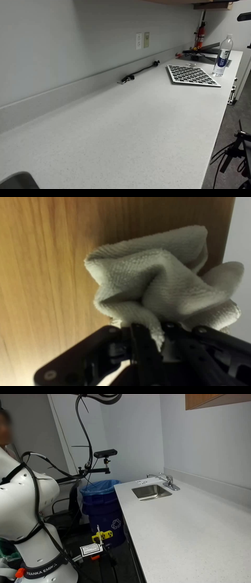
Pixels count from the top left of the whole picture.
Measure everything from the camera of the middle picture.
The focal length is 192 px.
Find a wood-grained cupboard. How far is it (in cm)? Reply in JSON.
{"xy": [17, 275], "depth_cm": 16.7}
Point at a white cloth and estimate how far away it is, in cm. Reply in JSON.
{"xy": [164, 280], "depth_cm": 13.2}
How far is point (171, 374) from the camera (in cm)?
8.6
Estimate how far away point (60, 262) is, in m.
0.16
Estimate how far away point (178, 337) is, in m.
0.11
